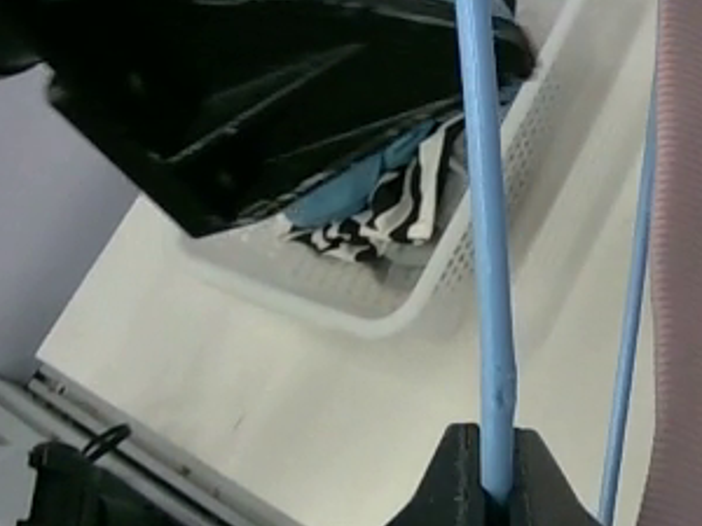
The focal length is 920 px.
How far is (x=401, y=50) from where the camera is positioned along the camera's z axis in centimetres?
19.1

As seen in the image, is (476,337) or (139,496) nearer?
(476,337)

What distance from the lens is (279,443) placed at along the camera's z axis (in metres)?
0.733

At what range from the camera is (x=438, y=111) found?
0.202 meters

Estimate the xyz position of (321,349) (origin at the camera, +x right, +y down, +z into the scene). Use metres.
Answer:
(-0.022, 0.070, 0.754)

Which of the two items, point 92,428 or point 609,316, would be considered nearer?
point 609,316

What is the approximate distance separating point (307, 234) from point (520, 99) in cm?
23.3

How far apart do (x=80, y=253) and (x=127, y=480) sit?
302 millimetres

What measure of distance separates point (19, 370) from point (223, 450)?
33.2 centimetres

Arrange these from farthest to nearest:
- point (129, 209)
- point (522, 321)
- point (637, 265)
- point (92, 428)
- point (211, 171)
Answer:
1. point (129, 209)
2. point (92, 428)
3. point (522, 321)
4. point (637, 265)
5. point (211, 171)

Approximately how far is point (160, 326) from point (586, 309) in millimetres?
412

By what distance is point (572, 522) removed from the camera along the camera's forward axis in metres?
0.093

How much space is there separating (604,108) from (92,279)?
20.96 inches

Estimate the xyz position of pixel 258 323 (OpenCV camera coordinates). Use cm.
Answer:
(-7.6, 5.3, 80.6)

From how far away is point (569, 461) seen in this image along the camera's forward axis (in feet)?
1.938

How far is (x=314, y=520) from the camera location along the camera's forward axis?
2.237ft

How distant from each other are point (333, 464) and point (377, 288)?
0.142 meters

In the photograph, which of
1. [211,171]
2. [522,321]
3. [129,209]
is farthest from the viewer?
[129,209]

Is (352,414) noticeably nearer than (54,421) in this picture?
Yes

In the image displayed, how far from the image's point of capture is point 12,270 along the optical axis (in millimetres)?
963

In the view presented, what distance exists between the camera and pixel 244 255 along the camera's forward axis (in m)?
0.787

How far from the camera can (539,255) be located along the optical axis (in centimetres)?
68.2

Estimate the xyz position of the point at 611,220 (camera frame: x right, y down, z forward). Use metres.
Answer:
(0.192, -0.032, 0.659)
